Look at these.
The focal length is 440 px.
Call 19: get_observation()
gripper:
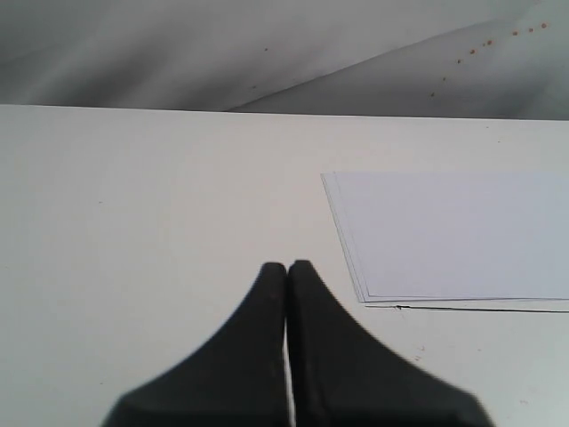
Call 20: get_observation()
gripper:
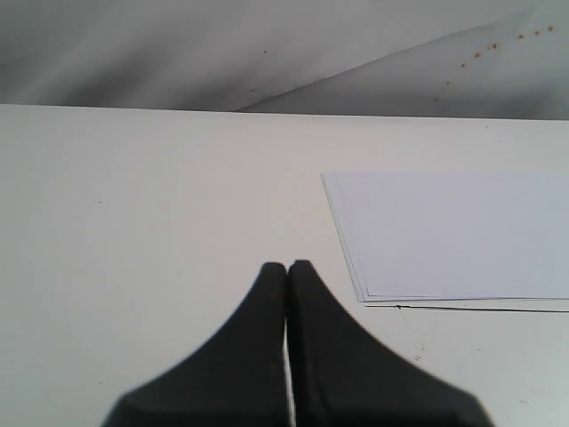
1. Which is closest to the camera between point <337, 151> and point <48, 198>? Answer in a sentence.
Of point <337, 151> and point <48, 198>, the camera is closer to point <48, 198>.
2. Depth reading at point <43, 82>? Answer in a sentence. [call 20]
Point <43, 82> has a depth from the camera of 72.6 cm.
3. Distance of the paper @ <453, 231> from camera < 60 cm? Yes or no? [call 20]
Yes.
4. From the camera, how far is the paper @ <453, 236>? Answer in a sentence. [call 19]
The paper @ <453, 236> sits 45.1 cm from the camera.
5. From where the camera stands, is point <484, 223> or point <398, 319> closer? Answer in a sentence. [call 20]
For point <484, 223> versus point <398, 319>, closer to the camera is point <398, 319>.
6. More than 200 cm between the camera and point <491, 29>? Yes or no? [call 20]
No.
